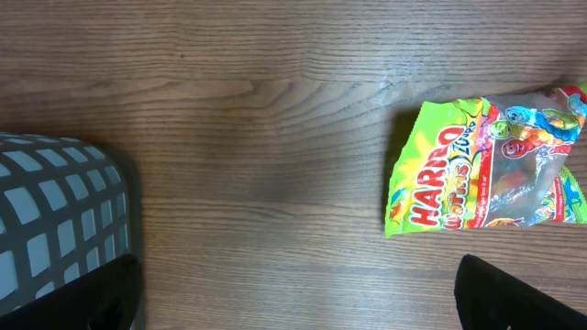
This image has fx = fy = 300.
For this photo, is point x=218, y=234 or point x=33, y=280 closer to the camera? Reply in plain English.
Point x=33, y=280, I think.
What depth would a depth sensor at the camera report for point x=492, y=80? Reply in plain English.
Looks like 27.1 cm.
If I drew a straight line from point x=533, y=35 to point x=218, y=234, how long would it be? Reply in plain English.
That's roughly 35.7 cm.
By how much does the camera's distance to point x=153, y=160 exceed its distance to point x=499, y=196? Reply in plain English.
It's 5.5 cm farther away.
